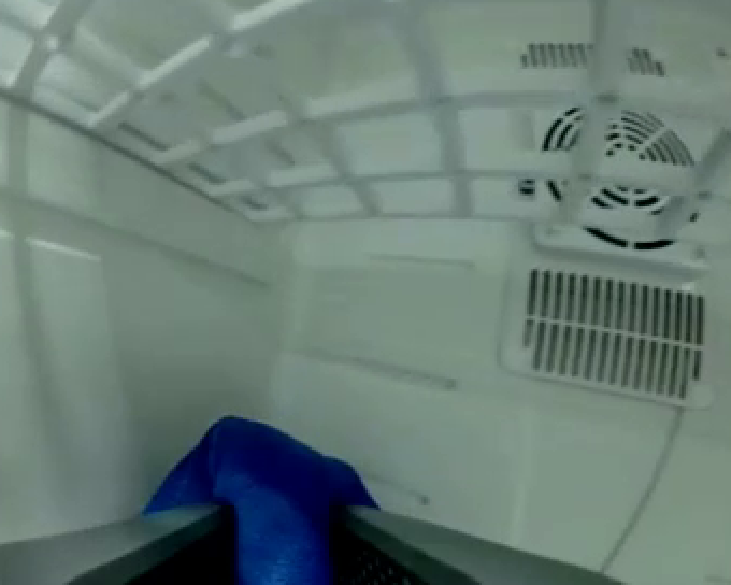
Question: How much deeper does the spot at (166, 394) sit in the image than the spot at (248, 534)? Measure in millimetres. Number only.
Answer: 41

Question: Q: distance between the spot at (48, 401) and the blue cloth at pixel (271, 545)? Measure in millimetres. Number only.
Answer: 90

Question: From the camera's viewpoint, is the blue cloth at pixel (271, 545) closer in than the spot at (160, 390)?
Answer: yes

Question: What's the as-the-crow-flies distance from the spot at (235, 76) to the spot at (160, 390)? Measure in millimetres. Number only.
Answer: 160

